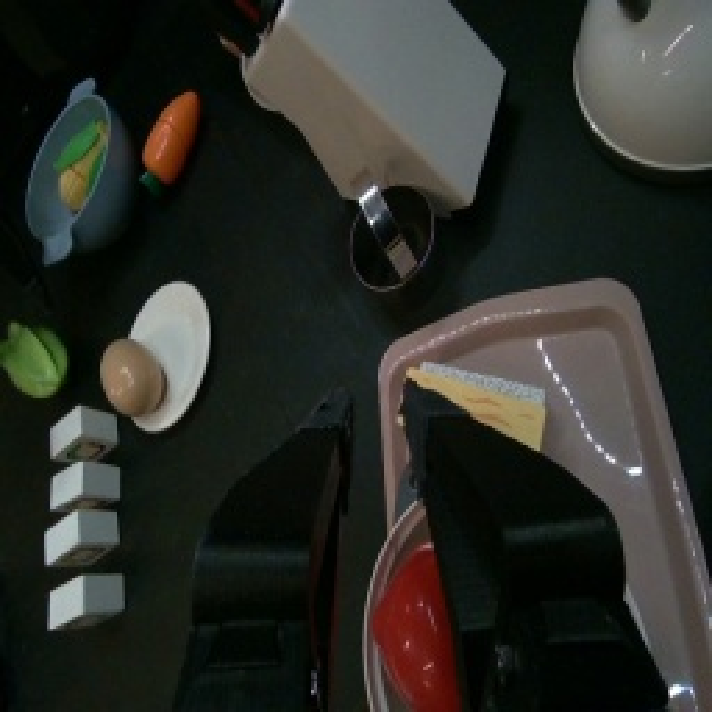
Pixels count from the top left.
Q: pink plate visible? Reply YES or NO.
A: YES
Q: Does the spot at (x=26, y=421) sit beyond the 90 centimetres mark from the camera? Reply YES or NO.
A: NO
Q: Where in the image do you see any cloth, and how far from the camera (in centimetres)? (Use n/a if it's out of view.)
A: n/a
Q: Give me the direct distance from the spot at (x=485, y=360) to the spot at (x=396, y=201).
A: approx. 11.4 centimetres
